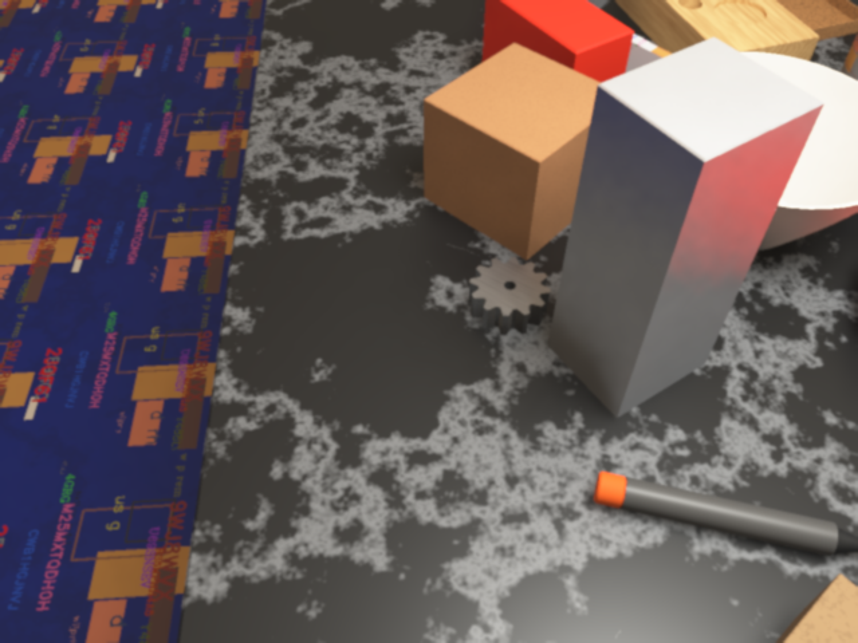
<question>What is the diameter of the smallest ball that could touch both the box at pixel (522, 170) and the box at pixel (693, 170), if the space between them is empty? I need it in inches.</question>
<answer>2.5 inches</answer>
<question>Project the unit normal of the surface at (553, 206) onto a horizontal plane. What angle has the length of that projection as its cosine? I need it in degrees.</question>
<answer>0°</answer>
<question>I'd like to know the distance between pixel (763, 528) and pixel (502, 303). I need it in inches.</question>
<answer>7.3 inches</answer>
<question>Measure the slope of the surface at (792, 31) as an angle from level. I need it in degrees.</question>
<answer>0°</answer>
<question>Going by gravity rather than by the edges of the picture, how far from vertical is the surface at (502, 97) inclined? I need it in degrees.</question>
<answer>90°</answer>
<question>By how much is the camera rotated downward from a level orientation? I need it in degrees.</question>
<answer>50°</answer>
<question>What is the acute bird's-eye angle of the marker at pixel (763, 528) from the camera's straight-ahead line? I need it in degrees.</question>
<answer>76°</answer>
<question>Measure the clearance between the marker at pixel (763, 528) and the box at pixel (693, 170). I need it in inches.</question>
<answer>1.6 inches</answer>
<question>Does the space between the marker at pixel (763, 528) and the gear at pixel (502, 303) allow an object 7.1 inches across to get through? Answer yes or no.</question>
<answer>No</answer>
